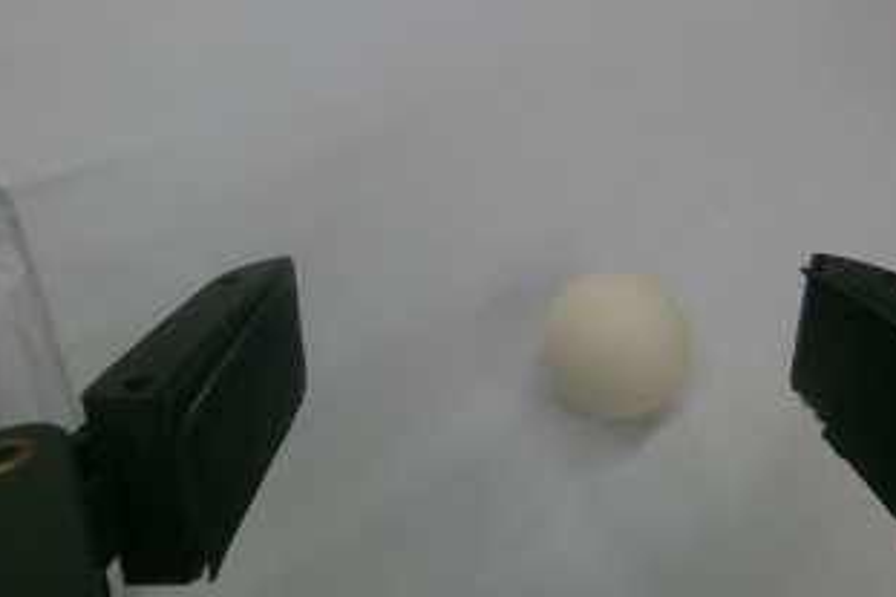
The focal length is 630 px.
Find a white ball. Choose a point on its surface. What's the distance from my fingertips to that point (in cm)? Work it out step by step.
Where the fingertips would meet: pixel (540, 292), depth ≈ 11.4 cm
White ball: pixel (615, 335), depth ≈ 15.7 cm
Forward = object depth − fingertip depth = 15.7 − 11.4 = 4.3 cm
Right of the fingertips ≈ 2.2 cm
Down from the fingertips ≈ 1.4 cm
Straight-line distance = √(forward² + right² + down²) = √(4.3² + 2.2² + 1.4²) = 5.0 cm
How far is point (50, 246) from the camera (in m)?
0.192
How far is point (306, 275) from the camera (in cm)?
19.7
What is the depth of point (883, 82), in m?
0.278
